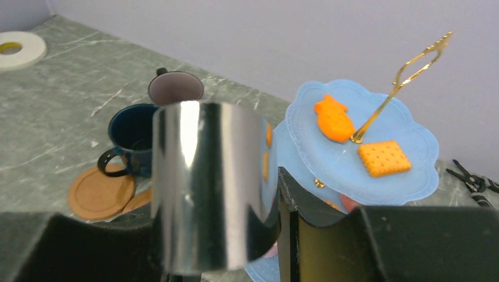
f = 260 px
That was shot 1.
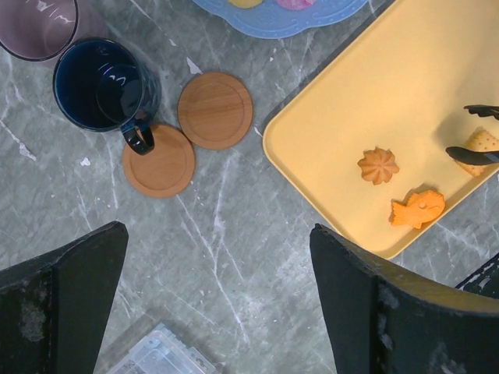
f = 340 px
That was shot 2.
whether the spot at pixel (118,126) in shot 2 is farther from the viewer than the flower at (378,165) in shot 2 No
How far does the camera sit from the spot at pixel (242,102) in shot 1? 0.548 meters
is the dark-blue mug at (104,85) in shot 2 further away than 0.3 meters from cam Yes
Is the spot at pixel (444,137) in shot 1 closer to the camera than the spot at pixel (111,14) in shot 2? No
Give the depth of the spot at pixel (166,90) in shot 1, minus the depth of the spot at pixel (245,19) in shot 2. 0.073 meters
